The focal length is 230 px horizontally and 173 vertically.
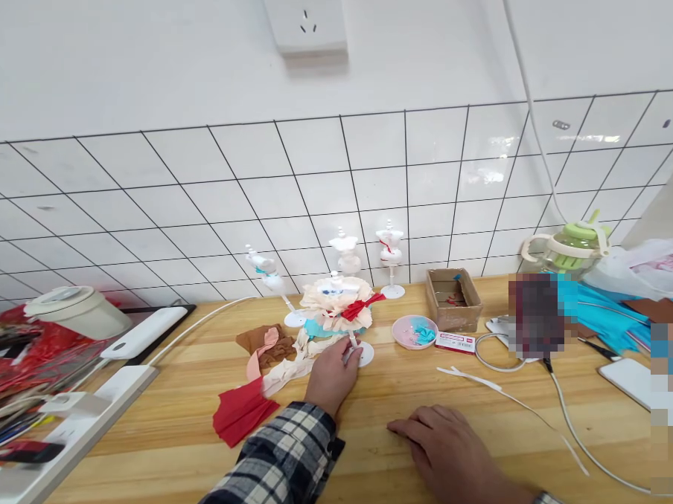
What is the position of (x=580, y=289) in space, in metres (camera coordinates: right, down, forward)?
(0.497, 0.102, 0.384)

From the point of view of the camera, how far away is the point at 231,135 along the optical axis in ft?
1.361

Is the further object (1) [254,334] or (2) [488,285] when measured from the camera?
(2) [488,285]

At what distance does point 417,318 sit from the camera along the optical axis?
45.9cm

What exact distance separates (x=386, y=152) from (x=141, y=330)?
68.5 centimetres

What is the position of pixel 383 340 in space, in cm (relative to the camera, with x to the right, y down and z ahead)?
(9.7, 23.8, 45.4)

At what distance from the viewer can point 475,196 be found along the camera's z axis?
42.8 cm

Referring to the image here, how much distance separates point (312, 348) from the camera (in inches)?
18.31

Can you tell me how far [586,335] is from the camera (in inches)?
13.79

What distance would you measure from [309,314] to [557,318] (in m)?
0.397

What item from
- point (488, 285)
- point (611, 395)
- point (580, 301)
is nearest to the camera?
point (611, 395)

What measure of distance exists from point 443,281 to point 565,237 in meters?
0.281

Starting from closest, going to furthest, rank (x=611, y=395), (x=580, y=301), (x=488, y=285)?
(x=611, y=395), (x=580, y=301), (x=488, y=285)

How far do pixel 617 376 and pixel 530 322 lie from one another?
15.6cm

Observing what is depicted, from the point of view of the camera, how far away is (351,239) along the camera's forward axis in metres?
0.457

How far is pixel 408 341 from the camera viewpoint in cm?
43.1

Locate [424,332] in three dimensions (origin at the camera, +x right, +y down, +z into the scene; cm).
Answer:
(17.8, 21.4, 43.4)

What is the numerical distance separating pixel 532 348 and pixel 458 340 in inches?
4.78

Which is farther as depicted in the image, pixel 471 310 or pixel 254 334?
pixel 254 334

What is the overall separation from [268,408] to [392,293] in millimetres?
367

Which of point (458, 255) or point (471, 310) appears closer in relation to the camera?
point (471, 310)

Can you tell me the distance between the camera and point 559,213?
41.5cm

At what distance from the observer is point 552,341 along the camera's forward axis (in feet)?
1.035
